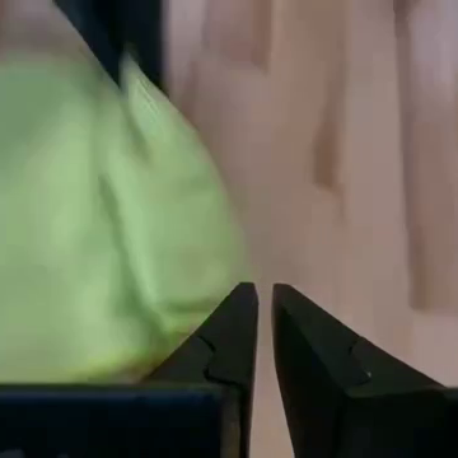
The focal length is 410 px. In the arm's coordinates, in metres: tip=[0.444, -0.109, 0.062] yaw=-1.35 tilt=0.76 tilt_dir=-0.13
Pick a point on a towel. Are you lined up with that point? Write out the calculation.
Towel: pixel (3, 216)
Where the gripper would land if lowered straight down: (215, 331)
Gap right in the image ~ -0.081 m
Gap up in the image ~ 0.038 m
Image right, in the arm's axes = (cos(yaw), sin(yaw)) = (cos(-1.35), sin(-1.35)) = (0.219, -0.976)
Image up, in the arm's axes = (-sin(yaw), cos(yaw)) = (0.976, 0.219)
Move = gap right * image right + gap up * image up = -0.081 * (0.219, -0.976) + 0.038 * (0.976, 0.219) = (0.019, 0.087) m
Goal = tip + move = (0.444, -0.109) + (0.019, 0.087) = (0.463, -0.022) m
Distance to move = sqrt(0.019**2 + 0.087**2) = 0.089 m
Lined up (within 0.02 m)? 0.089 >= 0.02, so no
